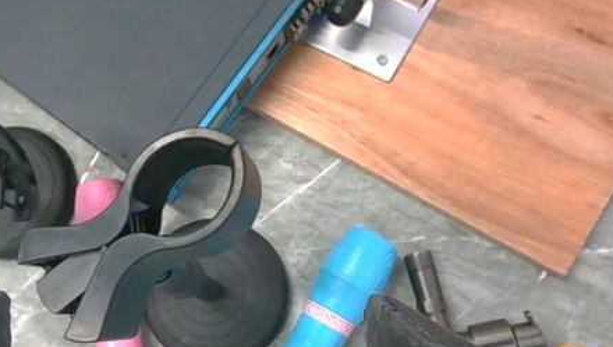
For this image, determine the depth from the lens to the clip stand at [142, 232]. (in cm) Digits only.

23.8

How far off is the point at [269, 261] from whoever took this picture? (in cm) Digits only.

43.9

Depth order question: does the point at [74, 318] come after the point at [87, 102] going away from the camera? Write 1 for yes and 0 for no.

0

